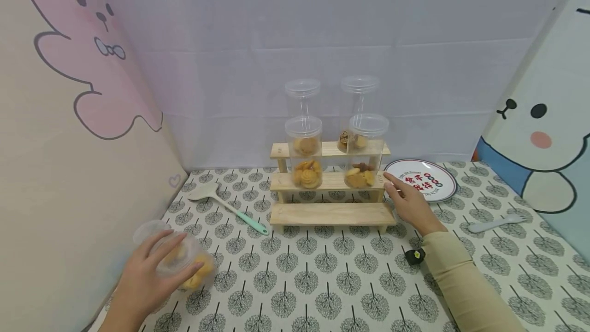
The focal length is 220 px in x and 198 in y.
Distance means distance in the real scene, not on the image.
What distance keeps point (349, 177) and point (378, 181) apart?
0.242 feet

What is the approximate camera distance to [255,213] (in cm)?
61.9

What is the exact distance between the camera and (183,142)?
2.386 feet

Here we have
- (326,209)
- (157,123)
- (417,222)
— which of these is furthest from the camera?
(157,123)

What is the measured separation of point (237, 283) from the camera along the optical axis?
0.473m

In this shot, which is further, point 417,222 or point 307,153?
point 307,153

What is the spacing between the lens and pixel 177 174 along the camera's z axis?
73.0cm

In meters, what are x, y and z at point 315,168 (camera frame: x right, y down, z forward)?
(0.045, 0.007, 0.521)

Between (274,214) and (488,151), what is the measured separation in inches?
27.21

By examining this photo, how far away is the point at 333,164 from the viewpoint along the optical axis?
2.533 feet

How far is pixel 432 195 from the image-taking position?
0.613 meters

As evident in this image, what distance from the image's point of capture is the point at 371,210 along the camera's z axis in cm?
53.1

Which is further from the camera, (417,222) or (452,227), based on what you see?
(452,227)

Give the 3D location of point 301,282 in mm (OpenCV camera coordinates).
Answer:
(10, 272, 464)

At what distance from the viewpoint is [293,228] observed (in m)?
0.573

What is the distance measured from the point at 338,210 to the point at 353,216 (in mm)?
41

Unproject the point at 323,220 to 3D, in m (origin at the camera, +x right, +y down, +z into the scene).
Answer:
(0.063, 0.141, 0.518)

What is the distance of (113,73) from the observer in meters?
0.519

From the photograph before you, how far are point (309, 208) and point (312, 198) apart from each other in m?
0.097

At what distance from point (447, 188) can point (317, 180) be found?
398 mm

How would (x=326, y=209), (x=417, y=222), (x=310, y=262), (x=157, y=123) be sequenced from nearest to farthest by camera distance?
(x=417, y=222)
(x=310, y=262)
(x=326, y=209)
(x=157, y=123)

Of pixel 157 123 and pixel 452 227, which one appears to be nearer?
pixel 452 227

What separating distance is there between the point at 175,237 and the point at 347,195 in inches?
17.62
